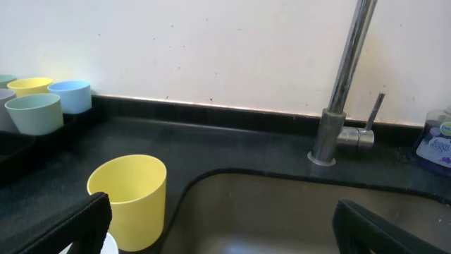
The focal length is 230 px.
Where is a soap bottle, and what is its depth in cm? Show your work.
Location: (431, 152)
Endpoints: (431, 111), (431, 169)
Size in the image = 169 - 111 = 58 px
Actual size ≈ 10.9 cm
Distance from the camera = focal length × actual size / size in the image = 230 × 10.9 / 58 = 43.2 cm
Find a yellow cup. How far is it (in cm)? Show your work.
Location: (130, 177)
Endpoints: (116, 159), (157, 237)
Size in the image = √((157 - 116)² + (237 - 159)²) = 88 px
Actual size ≈ 9.7 cm
Distance from the camera = focal length × actual size / size in the image = 230 × 9.7 / 88 = 25.4 cm
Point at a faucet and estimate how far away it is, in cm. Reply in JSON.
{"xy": [335, 134], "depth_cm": 37.5}
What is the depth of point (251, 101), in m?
0.490
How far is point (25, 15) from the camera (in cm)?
47.4
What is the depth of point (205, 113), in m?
0.497
